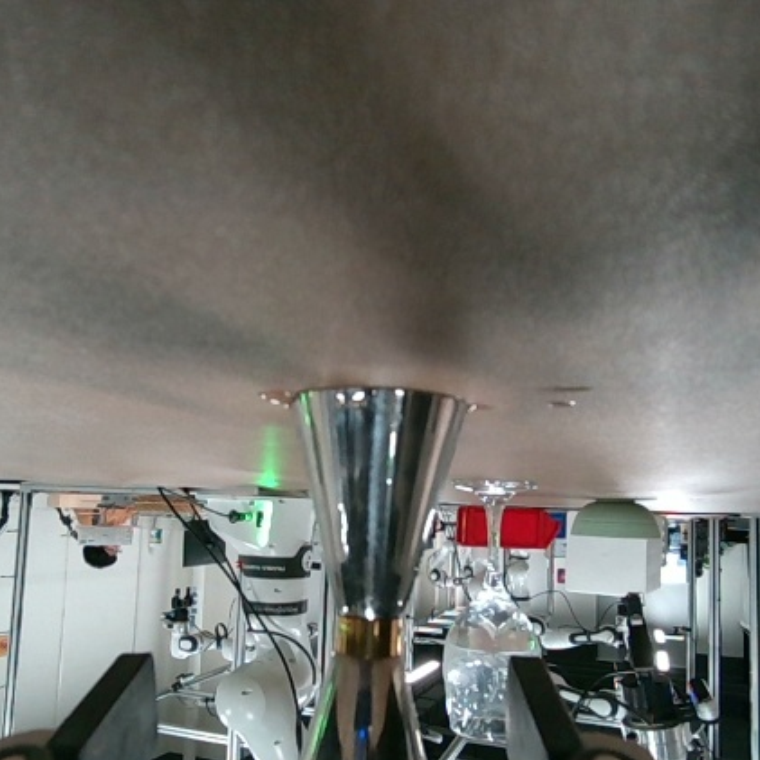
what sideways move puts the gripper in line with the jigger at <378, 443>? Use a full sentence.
Relative to the jaws, the side-to-side position of the jigger at <378, 443> is 0.011 m to the right.

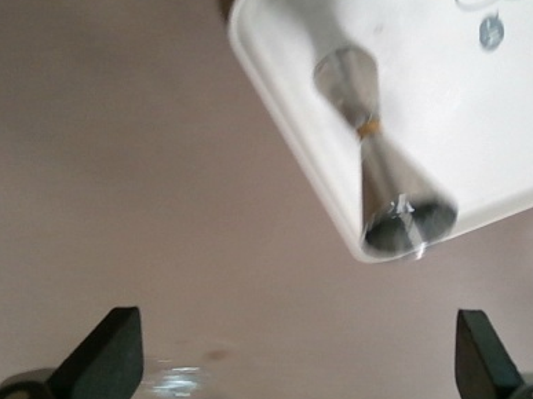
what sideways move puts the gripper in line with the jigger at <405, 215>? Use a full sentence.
Relative to the jaws, the side-to-side position of the jigger at <405, 215> is 0.043 m to the right.

